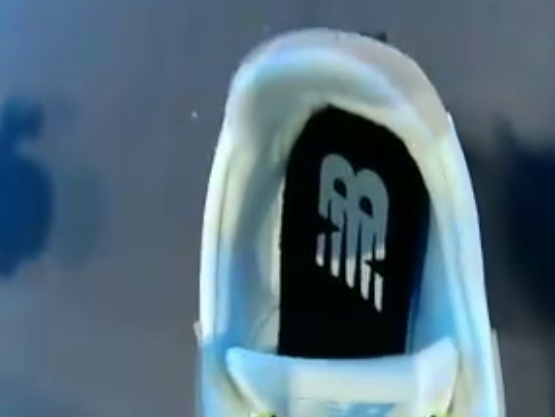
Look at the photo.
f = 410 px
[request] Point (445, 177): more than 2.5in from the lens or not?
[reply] Yes
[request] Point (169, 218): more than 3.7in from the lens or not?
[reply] Yes
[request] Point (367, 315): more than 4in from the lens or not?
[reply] Yes
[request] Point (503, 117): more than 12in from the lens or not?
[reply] No
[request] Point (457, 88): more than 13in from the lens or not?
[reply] No
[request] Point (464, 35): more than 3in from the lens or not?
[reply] Yes
